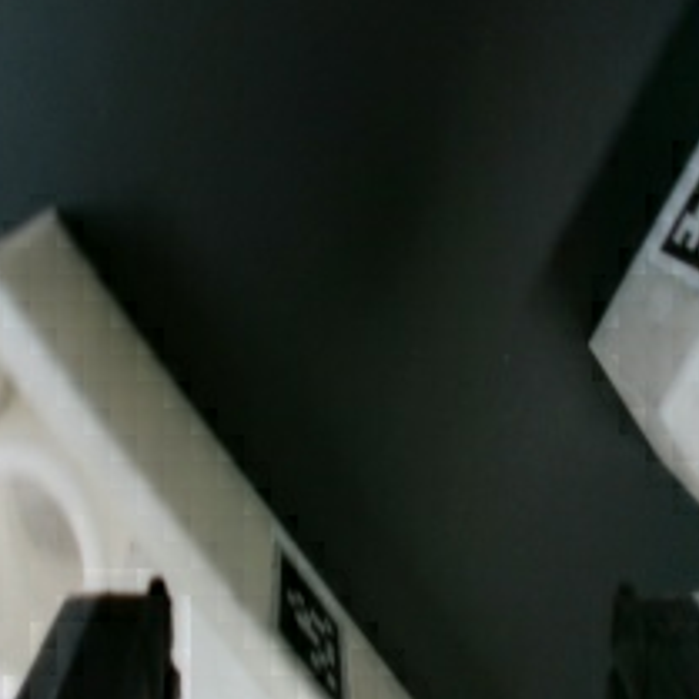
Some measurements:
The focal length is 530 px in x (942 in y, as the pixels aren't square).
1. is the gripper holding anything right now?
no, nothing between the fingers
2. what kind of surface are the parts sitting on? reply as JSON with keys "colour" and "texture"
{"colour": "black", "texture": "smooth"}
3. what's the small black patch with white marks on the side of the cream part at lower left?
a printed marker tag
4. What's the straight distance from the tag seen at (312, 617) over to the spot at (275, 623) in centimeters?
1.6
